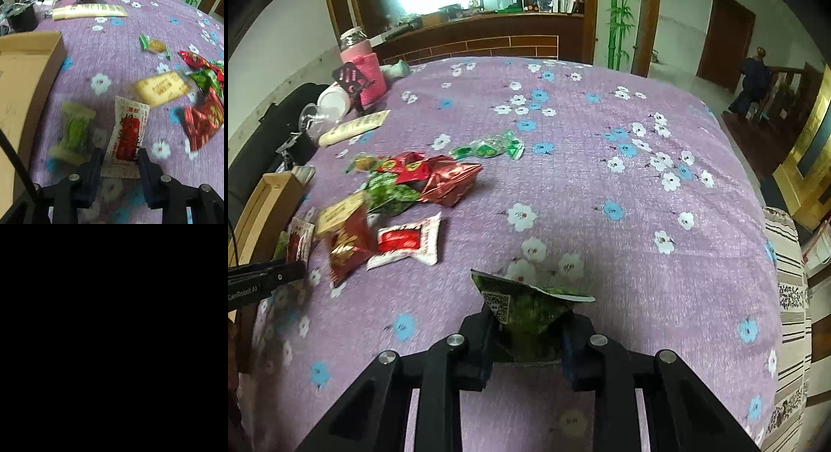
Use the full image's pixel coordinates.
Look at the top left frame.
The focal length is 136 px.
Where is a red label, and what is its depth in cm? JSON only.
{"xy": [128, 135], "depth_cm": 11.7}
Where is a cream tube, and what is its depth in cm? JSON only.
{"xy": [87, 10], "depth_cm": 18.4}
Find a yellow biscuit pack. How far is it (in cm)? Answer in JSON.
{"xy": [161, 88], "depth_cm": 14.8}
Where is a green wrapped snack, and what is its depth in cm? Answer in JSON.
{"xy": [74, 132], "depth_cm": 11.2}
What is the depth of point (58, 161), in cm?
11.7
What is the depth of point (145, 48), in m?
0.167
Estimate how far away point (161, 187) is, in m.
0.073
